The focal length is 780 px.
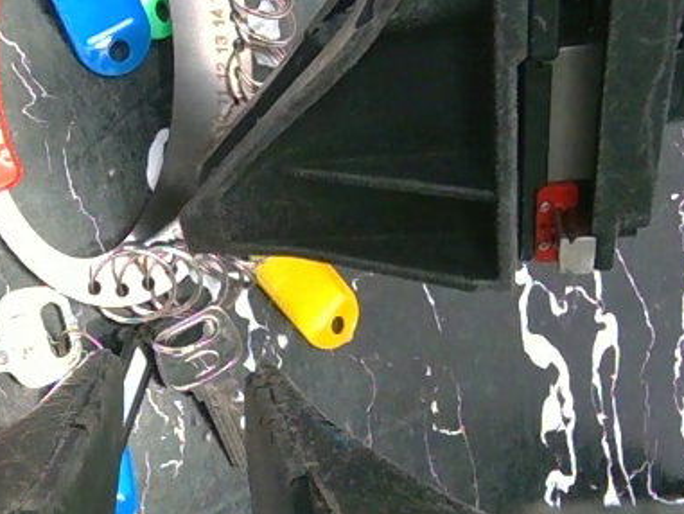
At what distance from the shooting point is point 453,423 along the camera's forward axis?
0.295 meters

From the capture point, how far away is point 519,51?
139 millimetres

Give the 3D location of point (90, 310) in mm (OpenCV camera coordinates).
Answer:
(-67, 14, 200)

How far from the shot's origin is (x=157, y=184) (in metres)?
0.215

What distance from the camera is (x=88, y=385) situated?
4.59 inches

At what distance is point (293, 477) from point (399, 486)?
12 mm

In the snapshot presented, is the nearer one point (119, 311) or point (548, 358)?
point (119, 311)

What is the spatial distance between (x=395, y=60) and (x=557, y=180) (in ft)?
0.129

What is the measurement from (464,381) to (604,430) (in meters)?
0.094

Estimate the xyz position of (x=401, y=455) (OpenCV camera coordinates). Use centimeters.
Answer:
(1.9, 6.9, 27.6)

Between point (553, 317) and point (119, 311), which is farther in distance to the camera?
point (553, 317)

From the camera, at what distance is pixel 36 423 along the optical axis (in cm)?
9.9

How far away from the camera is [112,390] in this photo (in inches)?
4.93

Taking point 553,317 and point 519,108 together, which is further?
point 553,317

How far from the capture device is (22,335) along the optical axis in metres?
0.186

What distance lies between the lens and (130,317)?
0.206m

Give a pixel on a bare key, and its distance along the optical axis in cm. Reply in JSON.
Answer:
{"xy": [196, 344], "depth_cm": 22.1}

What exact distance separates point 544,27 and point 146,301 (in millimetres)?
123
